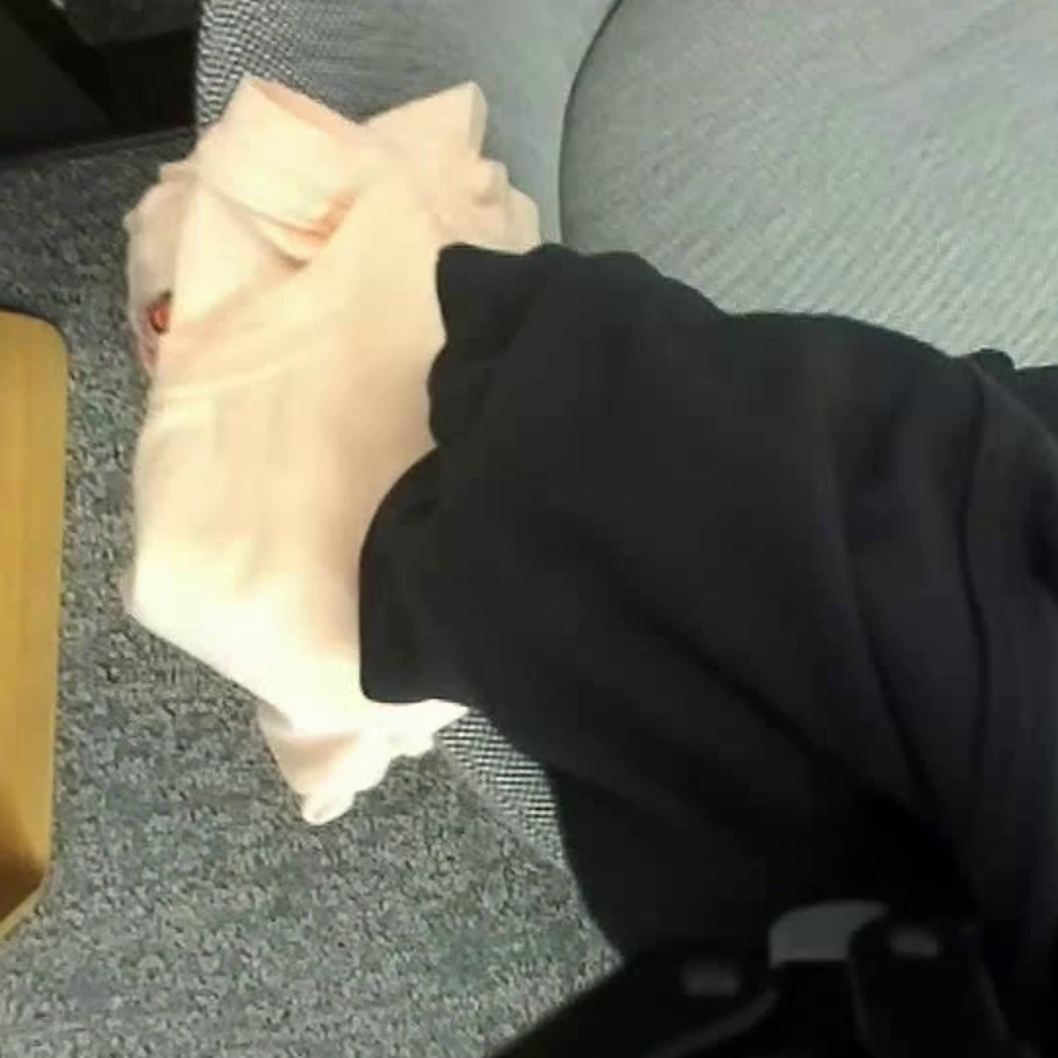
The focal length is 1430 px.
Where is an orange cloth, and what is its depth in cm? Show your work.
Position in the image: (289, 229)
Edge pixels: (320, 821), (333, 114)
Size in pixels = √((333 - 320)² + (821 - 114)²) = 707 px
Physical size ≈ 18.3 cm
Distance = focal length · physical size / size in pixels = 1430 · 18.3 / 707 = 37.0 cm
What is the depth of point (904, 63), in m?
0.71
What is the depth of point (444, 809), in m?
1.21
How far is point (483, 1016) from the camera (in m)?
1.24
